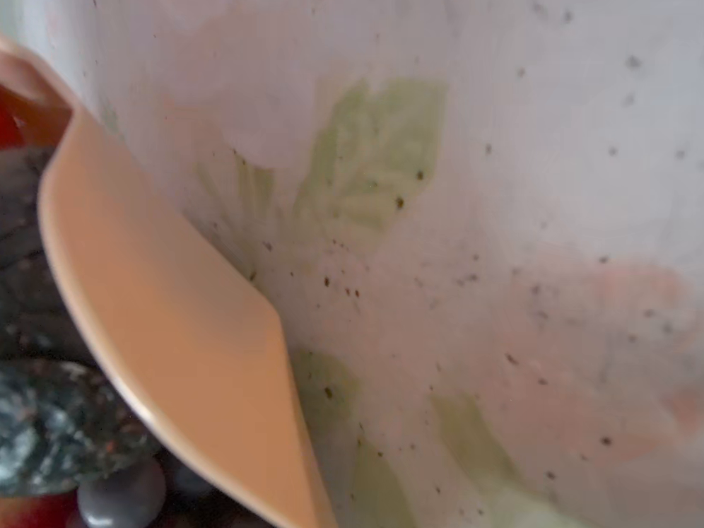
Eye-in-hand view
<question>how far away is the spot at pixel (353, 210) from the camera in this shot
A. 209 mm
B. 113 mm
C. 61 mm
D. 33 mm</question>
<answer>B</answer>
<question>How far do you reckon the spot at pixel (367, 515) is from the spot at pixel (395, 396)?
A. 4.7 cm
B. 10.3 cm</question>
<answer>A</answer>
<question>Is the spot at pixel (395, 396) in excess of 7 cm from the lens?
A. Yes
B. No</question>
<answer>A</answer>
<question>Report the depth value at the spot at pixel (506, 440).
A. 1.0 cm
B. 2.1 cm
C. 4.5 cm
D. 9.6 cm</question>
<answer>D</answer>
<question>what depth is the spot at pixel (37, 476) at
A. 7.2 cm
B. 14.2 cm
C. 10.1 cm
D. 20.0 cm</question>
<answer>A</answer>
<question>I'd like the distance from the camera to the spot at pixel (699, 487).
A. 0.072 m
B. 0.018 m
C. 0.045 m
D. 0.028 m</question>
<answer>A</answer>
